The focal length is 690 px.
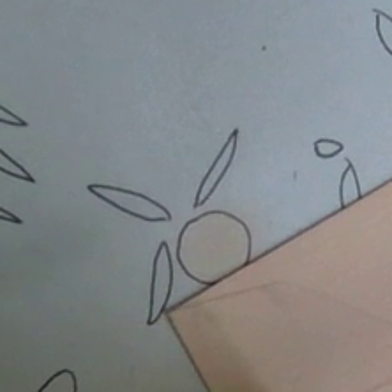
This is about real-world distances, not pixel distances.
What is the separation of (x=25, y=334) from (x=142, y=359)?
0.014 m

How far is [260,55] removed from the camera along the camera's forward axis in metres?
0.081

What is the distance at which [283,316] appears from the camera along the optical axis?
8.5 cm

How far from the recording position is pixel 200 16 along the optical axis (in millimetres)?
79

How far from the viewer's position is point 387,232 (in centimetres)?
8.8

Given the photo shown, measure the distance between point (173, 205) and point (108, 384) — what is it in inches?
0.88

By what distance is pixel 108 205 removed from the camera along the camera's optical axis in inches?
3.09

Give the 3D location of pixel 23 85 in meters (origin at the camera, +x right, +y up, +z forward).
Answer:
(-0.017, 0.011, 0.075)

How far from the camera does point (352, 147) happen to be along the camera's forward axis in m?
0.085

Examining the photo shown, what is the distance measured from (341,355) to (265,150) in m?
0.029

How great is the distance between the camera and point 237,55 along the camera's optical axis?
0.080m

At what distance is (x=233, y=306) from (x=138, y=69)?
0.030 m

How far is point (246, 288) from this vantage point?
84mm

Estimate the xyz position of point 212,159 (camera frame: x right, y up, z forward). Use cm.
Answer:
(0.2, 0.4, 8.1)

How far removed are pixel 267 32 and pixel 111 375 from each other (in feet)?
0.143

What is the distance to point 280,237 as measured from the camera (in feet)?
0.277

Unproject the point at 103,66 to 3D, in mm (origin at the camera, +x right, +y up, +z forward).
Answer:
(-10, 14, 77)

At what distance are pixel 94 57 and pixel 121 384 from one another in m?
0.037
